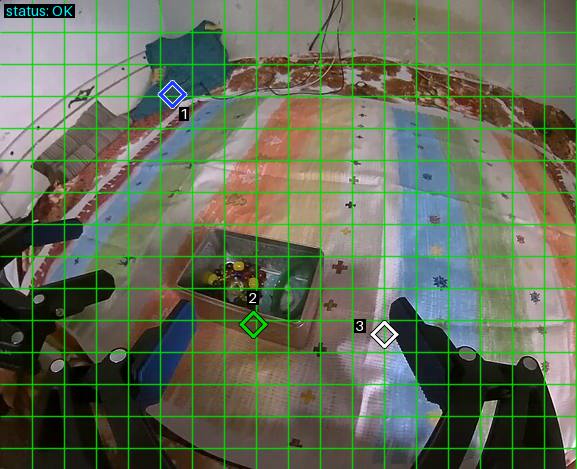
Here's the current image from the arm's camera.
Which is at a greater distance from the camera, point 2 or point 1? Point 1.
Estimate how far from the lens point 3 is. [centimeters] 24.8 cm.
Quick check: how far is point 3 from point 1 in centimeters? 102.1 cm.
